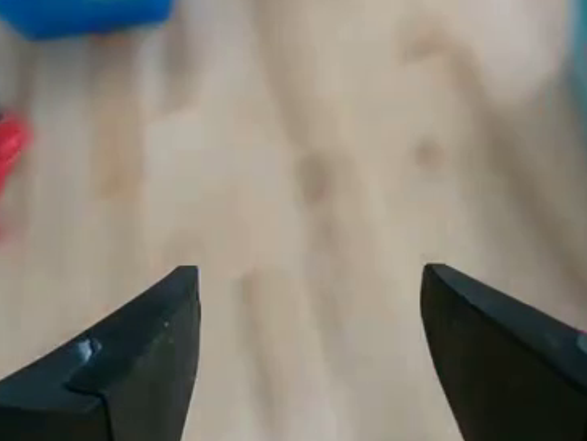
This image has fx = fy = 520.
Operator: Distance of point [586, 195] from camera < 580 mm?
Robot: Yes.
Operator: Distance of point [454, 408] from camera < 200 mm?
Robot: Yes.
Operator: Distance of point [388, 201] from camera < 100 mm?
Robot: No.
